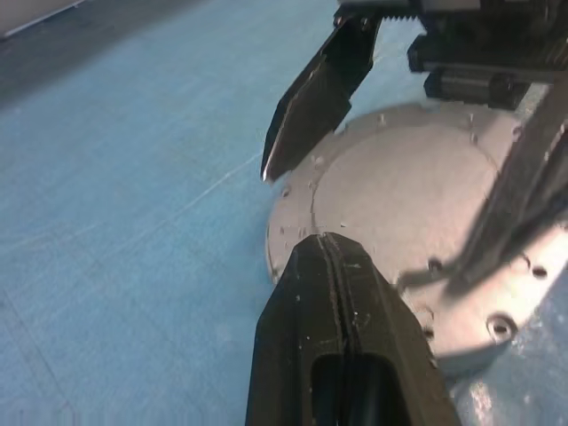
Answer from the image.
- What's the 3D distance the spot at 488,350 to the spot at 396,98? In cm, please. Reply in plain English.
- The distance is about 16 cm.
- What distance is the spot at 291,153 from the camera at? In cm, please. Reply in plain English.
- Estimated at 13 cm.
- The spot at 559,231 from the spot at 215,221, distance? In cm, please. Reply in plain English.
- About 14 cm apart.
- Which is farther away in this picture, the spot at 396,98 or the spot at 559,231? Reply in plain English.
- It would be the spot at 396,98.
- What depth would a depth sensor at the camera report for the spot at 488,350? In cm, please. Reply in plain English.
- It's 9 cm away.
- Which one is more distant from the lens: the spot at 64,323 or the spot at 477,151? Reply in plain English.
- It's the spot at 64,323.
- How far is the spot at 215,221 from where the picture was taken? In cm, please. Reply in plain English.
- The spot at 215,221 sits about 18 cm away.
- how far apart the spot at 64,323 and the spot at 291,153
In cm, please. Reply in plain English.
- About 12 cm.
